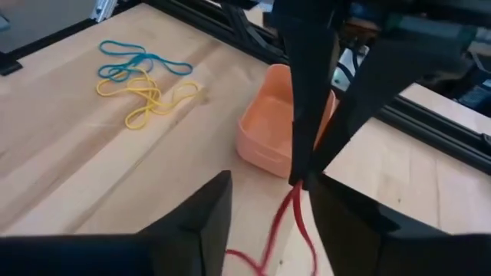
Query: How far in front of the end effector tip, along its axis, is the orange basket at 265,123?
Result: 9.9 inches forward.
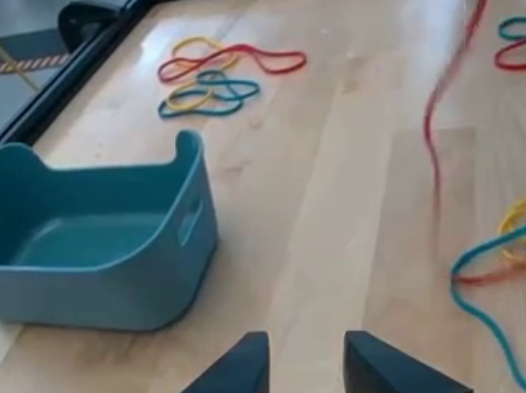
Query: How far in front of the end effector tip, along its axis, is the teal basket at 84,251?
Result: 8.5 inches forward.
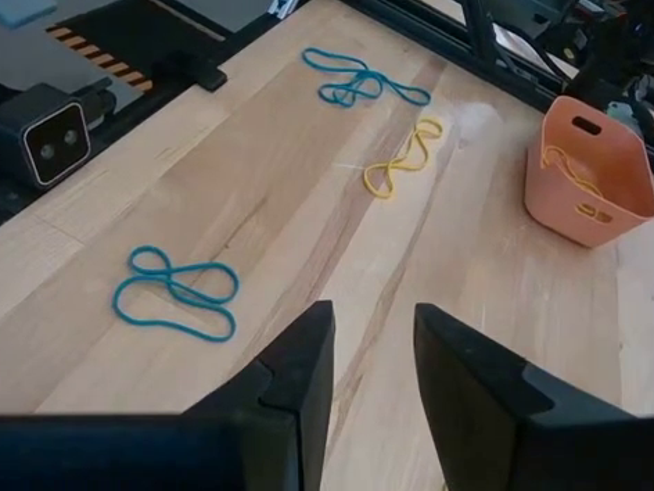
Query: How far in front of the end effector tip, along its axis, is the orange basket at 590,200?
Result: 10.7 inches forward.
